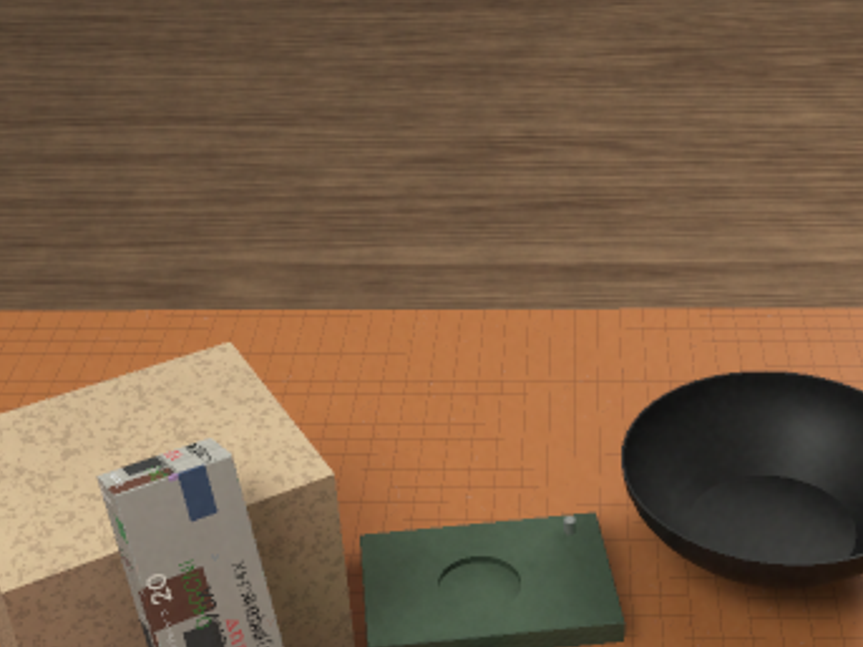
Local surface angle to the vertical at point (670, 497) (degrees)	51 degrees
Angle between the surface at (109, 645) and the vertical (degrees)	0 degrees
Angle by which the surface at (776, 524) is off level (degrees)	0 degrees
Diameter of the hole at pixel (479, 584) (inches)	1.5 inches
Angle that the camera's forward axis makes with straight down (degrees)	57 degrees
